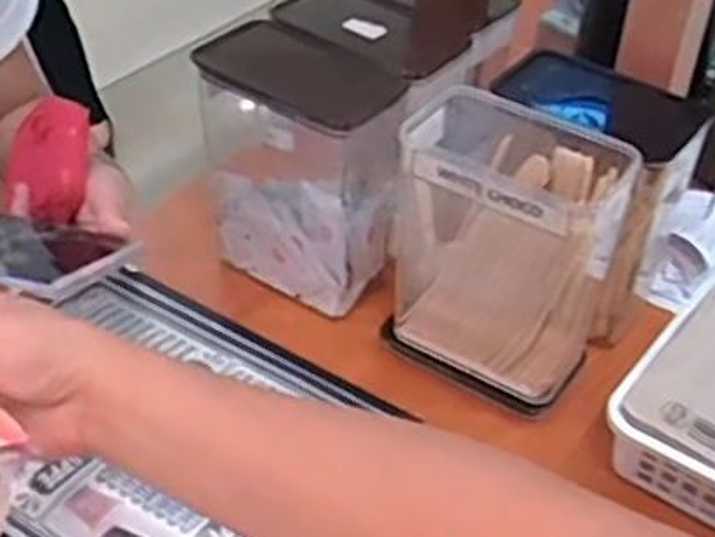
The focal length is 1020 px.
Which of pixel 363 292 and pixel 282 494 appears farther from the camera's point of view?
pixel 363 292

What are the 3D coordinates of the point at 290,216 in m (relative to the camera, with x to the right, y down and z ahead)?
(-0.048, -0.037, 0.748)

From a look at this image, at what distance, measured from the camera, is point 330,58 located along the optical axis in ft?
2.431

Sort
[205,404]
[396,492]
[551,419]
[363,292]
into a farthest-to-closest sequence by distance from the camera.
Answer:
[363,292] → [551,419] → [205,404] → [396,492]

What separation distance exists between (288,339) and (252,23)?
0.236 m

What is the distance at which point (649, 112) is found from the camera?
707 millimetres

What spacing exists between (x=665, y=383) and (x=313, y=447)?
32.8 cm

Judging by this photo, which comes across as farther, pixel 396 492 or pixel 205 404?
pixel 205 404

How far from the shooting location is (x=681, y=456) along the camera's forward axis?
2.010 feet

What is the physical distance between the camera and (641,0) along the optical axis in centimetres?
75.4

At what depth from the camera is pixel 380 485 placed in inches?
14.97

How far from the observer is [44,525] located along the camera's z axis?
0.604 m

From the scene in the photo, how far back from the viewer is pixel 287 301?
2.605 feet

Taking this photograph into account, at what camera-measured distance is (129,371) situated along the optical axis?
433mm

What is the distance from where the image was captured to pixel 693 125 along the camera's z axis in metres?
0.716

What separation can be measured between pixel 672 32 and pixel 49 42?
6.078 feet

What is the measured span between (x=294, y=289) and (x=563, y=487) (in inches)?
17.61

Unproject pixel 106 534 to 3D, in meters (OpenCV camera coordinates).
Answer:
(-0.146, 0.155, 0.598)

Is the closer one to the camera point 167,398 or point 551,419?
point 167,398

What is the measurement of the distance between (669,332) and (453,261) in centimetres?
15.4

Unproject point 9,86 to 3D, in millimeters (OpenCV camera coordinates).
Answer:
(-277, -145, 839)

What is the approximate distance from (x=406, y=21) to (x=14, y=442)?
1.566ft

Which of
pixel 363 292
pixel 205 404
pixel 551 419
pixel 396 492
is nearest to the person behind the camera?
pixel 396 492
